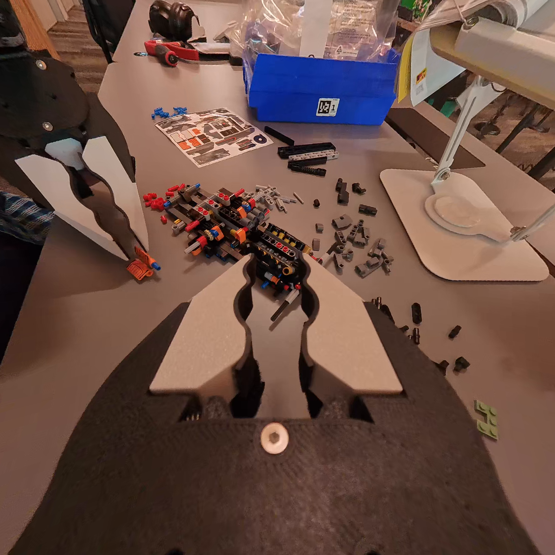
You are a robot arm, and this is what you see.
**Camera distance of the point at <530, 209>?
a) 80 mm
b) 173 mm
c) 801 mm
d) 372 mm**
d) 372 mm

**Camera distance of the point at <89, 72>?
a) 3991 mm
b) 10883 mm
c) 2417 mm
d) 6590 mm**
c) 2417 mm

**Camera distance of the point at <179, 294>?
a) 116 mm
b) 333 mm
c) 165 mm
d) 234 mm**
d) 234 mm

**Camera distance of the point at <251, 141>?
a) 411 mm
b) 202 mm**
a) 411 mm

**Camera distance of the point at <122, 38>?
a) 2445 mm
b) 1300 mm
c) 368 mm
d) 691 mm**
d) 691 mm

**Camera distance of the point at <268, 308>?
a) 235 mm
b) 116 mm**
a) 235 mm

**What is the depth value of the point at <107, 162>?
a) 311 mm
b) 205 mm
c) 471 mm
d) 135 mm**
b) 205 mm

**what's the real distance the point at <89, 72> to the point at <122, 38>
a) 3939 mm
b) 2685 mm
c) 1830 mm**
b) 2685 mm

